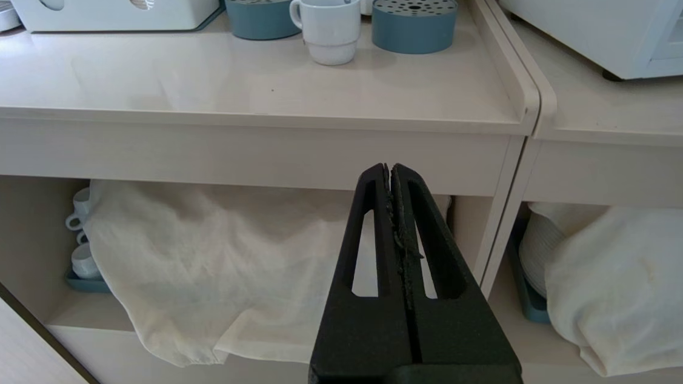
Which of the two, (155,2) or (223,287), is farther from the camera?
(223,287)

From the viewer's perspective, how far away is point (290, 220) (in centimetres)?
69.5

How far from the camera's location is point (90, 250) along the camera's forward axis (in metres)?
0.821

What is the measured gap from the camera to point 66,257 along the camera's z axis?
0.833m

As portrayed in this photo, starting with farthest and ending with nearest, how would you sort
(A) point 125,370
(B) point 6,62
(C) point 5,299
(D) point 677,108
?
(A) point 125,370 → (C) point 5,299 → (B) point 6,62 → (D) point 677,108

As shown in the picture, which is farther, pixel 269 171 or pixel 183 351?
pixel 183 351

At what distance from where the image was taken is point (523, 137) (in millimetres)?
396

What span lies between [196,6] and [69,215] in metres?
0.528

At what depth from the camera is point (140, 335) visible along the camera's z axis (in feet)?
2.460

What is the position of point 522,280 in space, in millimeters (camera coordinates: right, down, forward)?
(372, 182, 791)

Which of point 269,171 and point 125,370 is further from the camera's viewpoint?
point 125,370

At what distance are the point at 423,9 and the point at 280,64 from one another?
207 mm

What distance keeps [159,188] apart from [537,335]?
78.1 cm

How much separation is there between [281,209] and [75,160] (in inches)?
12.65

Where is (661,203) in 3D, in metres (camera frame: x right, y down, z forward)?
(0.362, 0.013, 0.427)

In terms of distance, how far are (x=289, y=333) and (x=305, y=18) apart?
1.759 ft

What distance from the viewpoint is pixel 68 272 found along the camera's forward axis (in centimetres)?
83.7

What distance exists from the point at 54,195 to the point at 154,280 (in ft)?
0.887

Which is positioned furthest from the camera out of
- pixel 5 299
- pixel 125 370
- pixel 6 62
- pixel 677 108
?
pixel 125 370

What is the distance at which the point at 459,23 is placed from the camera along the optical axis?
1.994ft

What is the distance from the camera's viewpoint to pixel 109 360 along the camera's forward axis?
2.823 feet

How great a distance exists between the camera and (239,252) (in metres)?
0.712

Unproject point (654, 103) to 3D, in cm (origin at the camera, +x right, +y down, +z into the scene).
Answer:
(33.4, -9.5, 40.5)
